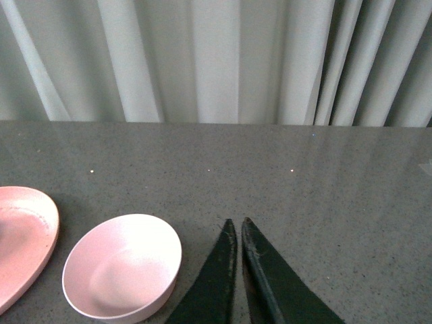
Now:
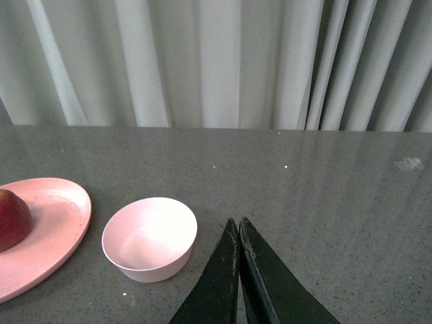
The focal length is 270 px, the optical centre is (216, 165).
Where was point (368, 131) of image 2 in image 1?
[386, 126]
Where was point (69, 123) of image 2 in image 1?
[49, 118]
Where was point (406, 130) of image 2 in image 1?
[430, 125]
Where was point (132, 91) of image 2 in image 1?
[118, 82]
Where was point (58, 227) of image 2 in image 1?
[19, 248]
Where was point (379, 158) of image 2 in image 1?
[400, 160]
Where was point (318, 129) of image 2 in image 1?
[328, 124]
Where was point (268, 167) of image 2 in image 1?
[271, 170]
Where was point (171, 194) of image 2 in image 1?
[158, 204]
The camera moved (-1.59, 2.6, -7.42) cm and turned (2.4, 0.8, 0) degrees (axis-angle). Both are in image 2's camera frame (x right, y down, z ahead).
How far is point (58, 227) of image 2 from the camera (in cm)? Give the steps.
Same point in image 1: (19, 248)
Lens distortion: small
Corrected for the turn = (19, 248) rotated by (-2.4, -0.8, 0) degrees = (10, 261)
Shift in x = 10 - 58 = -48 px
Pixels from centre = 10 - 216 = -206 px
Depth = (focal length * move right - pixels from centre * move ahead) / shift = (270 * (-1.59) - (-206) * (-7.42)) / (-48) = (-429.3 - 1528.52) / (-48) = -1957.82 / (-48) = 40.8 cm
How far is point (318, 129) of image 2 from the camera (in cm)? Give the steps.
Same point in image 1: (328, 124)
Lens distortion: small
Corrected for the turn = (328, 124) rotated by (-2.4, -0.8, 0) degrees = (323, 136)
Shift in y = 136 - 129 = 7 px, too small to triangulate
Estimated depth: about 70.7 cm
